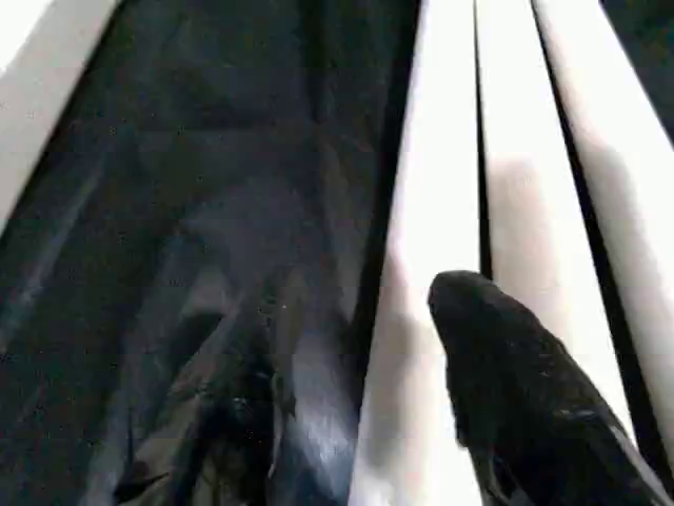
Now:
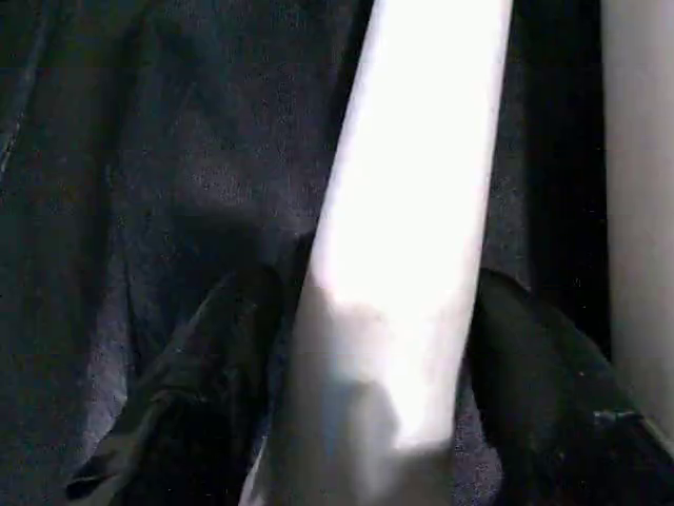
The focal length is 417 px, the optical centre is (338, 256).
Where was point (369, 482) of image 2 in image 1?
out of view
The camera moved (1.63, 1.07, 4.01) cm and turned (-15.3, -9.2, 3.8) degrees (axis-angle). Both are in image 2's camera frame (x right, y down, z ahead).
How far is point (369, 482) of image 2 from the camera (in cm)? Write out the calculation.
Same point in image 1: out of view, so can't triangulate
Depth by eye ≈ 7.9 cm
